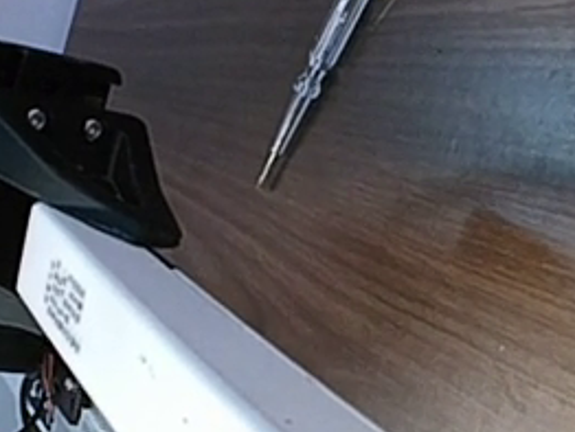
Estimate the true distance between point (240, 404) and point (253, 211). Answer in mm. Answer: 299 mm
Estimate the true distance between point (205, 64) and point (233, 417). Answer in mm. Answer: 393 mm
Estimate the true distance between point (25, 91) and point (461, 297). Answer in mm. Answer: 183 mm
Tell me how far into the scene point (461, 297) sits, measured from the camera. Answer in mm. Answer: 294 mm
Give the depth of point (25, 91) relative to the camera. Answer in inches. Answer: 9.3 in
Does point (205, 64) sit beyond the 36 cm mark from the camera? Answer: Yes
